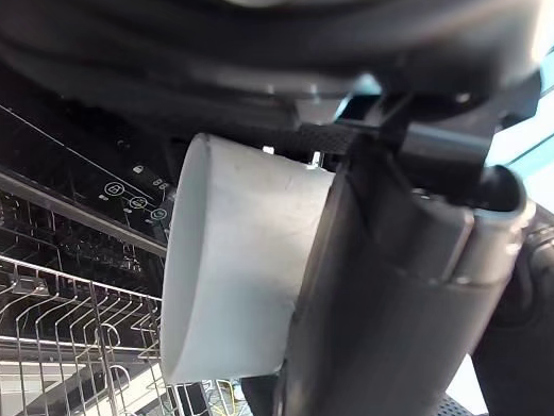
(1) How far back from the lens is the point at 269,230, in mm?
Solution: 85 mm
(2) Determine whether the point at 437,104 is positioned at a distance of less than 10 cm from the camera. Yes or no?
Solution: yes
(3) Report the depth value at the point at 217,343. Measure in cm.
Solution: 8.8 cm
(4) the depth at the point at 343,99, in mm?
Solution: 53 mm
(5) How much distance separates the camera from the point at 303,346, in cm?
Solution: 6.7 cm
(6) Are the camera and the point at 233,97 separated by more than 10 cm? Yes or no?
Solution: no
